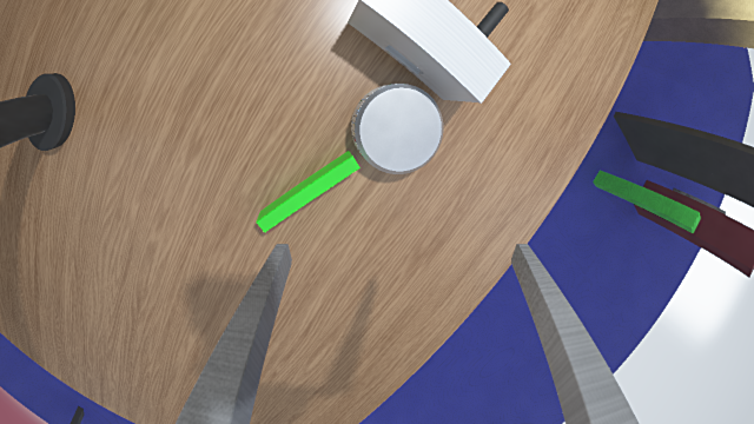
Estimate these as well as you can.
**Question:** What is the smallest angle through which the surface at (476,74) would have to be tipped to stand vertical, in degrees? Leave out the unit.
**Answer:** 90

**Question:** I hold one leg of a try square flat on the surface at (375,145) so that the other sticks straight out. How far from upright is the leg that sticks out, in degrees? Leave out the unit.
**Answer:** 0

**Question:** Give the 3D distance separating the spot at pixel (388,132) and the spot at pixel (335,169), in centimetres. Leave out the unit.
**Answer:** 5.8

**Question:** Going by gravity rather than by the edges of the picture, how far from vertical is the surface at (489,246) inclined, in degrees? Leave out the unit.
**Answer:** 90

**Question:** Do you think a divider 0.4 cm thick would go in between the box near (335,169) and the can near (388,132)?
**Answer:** yes

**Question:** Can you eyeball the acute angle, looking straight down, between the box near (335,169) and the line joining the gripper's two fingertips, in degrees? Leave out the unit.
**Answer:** 31

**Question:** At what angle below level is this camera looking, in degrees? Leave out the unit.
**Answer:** 66

